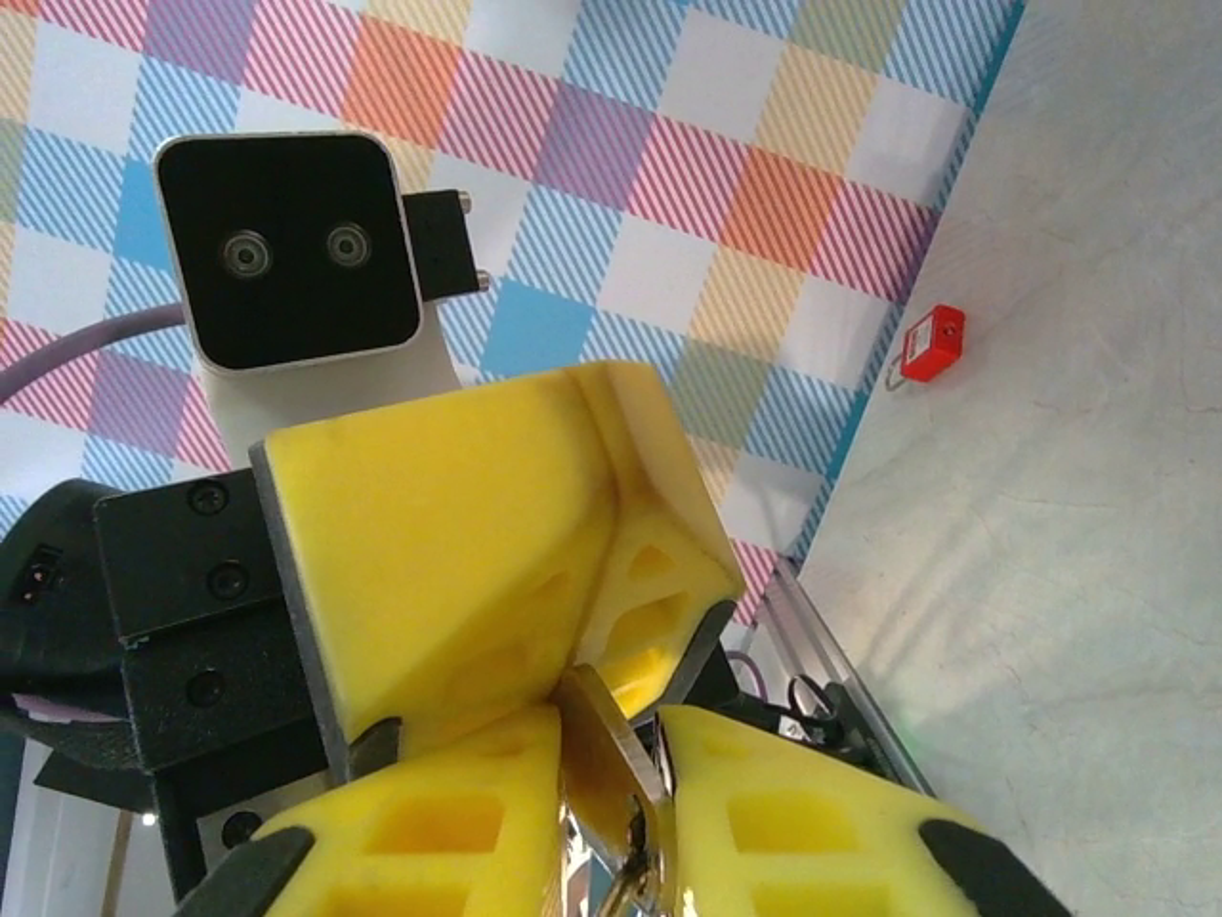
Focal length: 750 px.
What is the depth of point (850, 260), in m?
0.682
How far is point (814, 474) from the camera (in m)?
0.731
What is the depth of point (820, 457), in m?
0.726
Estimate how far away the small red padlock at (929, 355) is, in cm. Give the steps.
Real span ≈ 3.9 cm
Opposite edges: (909, 330), (942, 370)
Span in the image = √((942 − 909)² + (370 − 330)²) = 52 px
Distance = focal length × real span / span in the image = 750 × 3.9 / 52 = 56.2 cm
